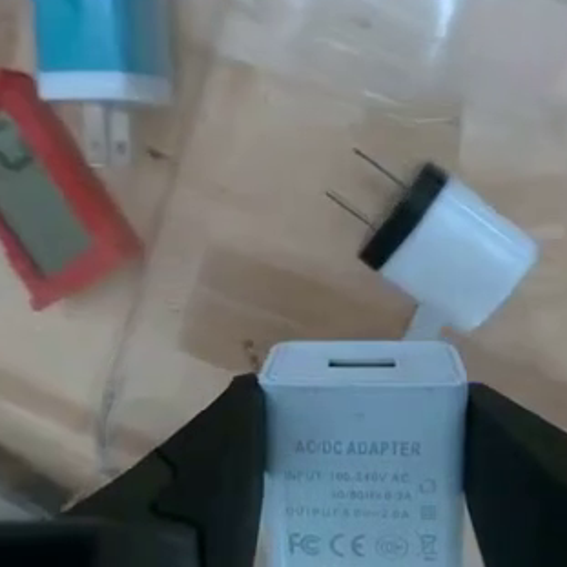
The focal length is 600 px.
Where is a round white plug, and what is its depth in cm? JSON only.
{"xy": [453, 252], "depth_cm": 13.1}
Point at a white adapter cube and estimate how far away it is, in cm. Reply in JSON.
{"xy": [361, 474], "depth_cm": 9.4}
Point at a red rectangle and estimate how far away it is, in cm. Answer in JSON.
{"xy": [30, 212], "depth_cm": 17.3}
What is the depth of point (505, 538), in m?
0.083
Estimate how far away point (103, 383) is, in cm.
19.7
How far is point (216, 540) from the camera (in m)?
0.067
